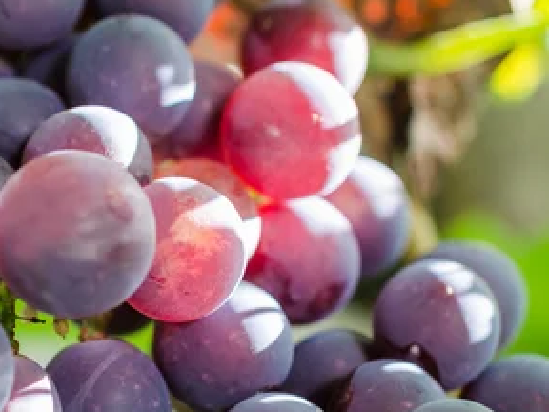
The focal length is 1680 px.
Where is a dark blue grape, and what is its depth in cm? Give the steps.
Position in the image: (73, 233)
Edges: (18, 170), (126, 296)
Size in the image = √((126 - 18)² + (296 - 170)²) = 166 px
Real size ≈ 1.8 cm
Depth = focal length · real size / size in the image = 1680 · 1.8 / 166 = 18.2 cm
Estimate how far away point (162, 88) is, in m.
0.226
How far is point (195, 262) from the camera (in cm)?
20.2
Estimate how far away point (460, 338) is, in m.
0.224
